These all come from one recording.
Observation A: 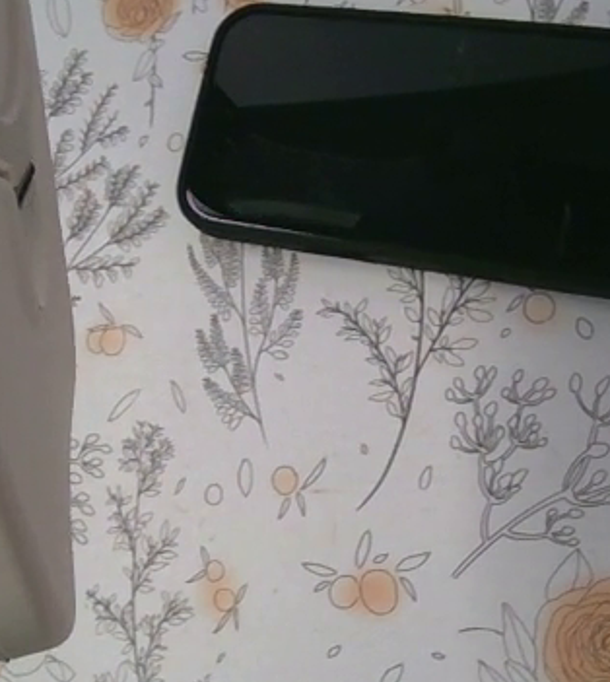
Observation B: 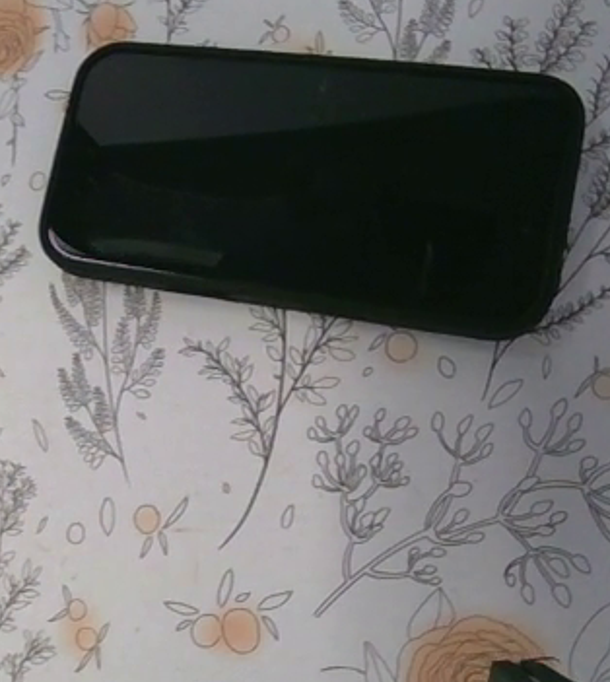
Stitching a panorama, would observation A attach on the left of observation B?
yes

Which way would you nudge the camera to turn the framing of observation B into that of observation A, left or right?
left

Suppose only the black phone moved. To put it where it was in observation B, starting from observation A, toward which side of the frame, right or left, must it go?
left

